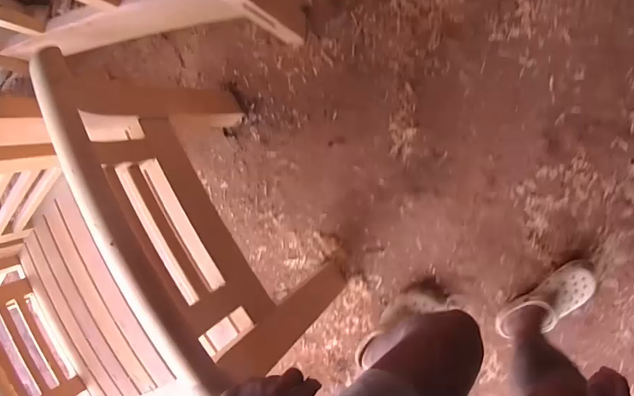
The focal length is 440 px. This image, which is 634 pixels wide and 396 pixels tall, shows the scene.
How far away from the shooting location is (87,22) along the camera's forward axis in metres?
0.931

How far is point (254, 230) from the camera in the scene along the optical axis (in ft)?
3.843

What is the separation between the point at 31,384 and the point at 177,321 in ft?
2.441

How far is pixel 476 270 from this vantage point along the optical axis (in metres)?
0.977

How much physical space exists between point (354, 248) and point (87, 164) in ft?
2.325

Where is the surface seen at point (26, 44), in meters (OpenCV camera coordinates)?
(-0.888, -0.423, 1.022)

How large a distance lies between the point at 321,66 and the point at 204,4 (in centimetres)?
33.9

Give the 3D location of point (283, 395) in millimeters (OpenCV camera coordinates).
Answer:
(-47, 237, 483)

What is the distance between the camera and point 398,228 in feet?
3.373

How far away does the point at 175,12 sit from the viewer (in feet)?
2.801

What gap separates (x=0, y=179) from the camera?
2.212 feet

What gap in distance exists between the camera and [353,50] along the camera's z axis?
1.000m

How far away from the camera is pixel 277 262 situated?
1.165 meters

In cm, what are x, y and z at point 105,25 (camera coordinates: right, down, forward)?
(-53.8, -40.6, 91.8)

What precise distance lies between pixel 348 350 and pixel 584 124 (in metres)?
0.827

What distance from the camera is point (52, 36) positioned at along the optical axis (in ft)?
3.166

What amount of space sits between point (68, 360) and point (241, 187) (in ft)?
2.334

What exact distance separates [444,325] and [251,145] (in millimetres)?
746
